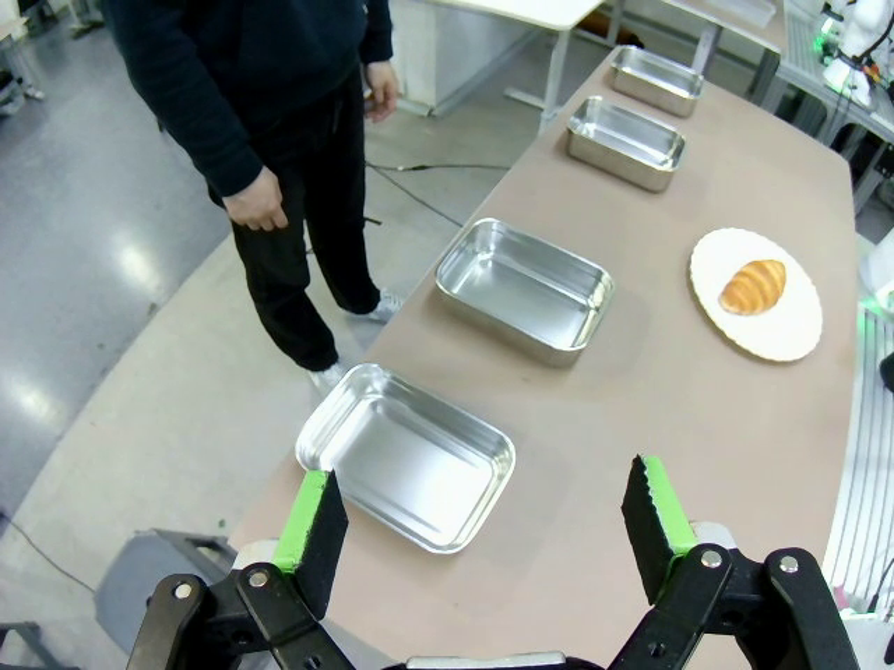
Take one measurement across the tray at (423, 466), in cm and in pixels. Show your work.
Actual size ≈ 13.0 cm
Edge pixels: (370, 514), (438, 400)
Apparent size = √((438 - 370)² + (514 - 400)²) = 133 px
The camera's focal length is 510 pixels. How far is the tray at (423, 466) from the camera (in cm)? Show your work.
Distance = focal length × actual size / apparent size = 510 × 13.0 / 133 = 49.8 cm
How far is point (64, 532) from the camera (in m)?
1.243
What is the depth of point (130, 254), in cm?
179.4
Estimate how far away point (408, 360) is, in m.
0.561
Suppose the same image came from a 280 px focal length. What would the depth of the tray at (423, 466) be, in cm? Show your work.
Distance = focal length × actual size / apparent size = 280 × 13.0 / 133 = 27.4 cm
